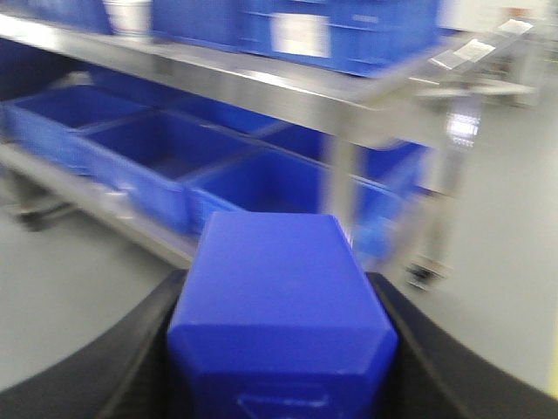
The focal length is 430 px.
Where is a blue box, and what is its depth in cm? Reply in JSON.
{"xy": [282, 332], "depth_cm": 8.6}
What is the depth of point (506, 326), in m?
1.448
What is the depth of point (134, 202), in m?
1.249
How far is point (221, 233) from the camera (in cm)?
13.3
